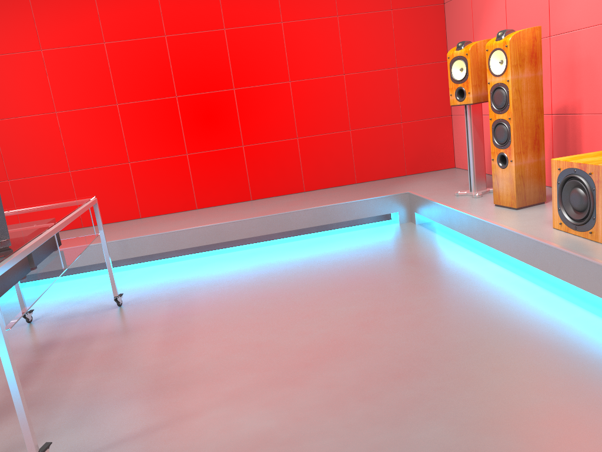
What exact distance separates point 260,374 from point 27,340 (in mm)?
1501

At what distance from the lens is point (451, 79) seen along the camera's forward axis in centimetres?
361

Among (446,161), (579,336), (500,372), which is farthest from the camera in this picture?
(446,161)

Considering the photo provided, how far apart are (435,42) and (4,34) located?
12.0 feet

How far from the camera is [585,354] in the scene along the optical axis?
1.95 meters

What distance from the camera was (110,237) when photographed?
4009 millimetres

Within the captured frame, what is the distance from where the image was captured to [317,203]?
4228mm

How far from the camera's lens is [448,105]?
4.92m

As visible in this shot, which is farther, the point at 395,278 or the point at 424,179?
the point at 424,179

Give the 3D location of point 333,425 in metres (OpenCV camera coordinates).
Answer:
(0.11, 0.66, 1.72)

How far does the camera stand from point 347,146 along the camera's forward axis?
4839mm

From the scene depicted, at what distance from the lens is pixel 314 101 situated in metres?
4.71

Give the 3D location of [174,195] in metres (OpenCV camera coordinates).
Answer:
(-1.13, -0.28, 4.66)

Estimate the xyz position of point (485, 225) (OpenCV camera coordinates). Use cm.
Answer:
(107, -1, 302)

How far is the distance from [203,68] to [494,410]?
371cm

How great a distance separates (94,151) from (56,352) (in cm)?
231

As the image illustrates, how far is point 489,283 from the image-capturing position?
9.00 ft

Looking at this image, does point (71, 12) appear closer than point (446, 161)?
Yes

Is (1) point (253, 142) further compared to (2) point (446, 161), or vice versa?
(2) point (446, 161)

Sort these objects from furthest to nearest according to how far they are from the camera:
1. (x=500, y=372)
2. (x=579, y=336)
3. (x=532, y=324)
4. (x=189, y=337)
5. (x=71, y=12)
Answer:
(x=71, y=12), (x=189, y=337), (x=532, y=324), (x=579, y=336), (x=500, y=372)

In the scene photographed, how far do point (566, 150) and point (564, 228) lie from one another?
105 cm

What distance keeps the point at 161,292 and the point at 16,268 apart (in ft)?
4.18

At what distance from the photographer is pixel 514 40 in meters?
2.94
